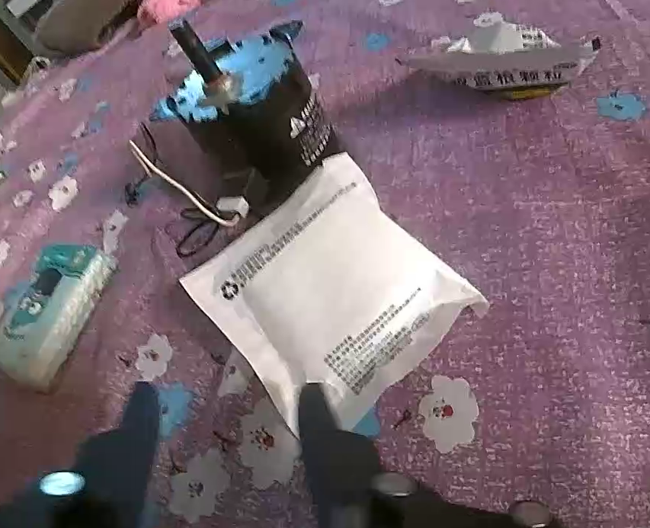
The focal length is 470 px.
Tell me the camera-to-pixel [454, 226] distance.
Relative to the camera, pixel [454, 226] sits at a depth of 0.156 m.
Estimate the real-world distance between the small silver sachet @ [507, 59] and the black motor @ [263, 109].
As the crow flies, the small silver sachet @ [507, 59] to the black motor @ [263, 109] is 0.099 m.
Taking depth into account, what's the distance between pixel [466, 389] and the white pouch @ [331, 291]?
From pixel [466, 389] to the white pouch @ [331, 291] it is 0.050 m.
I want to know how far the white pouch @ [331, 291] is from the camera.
The white pouch @ [331, 291] has a depth from the camera of 0.142 m.
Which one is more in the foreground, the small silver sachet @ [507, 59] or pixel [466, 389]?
In this photo, of the small silver sachet @ [507, 59] and pixel [466, 389], the one closer to the camera is pixel [466, 389].
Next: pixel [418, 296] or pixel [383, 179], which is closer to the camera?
Of pixel [418, 296] and pixel [383, 179], nearest the camera position is pixel [418, 296].
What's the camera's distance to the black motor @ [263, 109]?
From the lens, the black motor @ [263, 109] is about 0.167 m away.
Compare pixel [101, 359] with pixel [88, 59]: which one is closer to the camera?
Measured from the camera, the closer of pixel [101, 359] and pixel [88, 59] is pixel [101, 359].
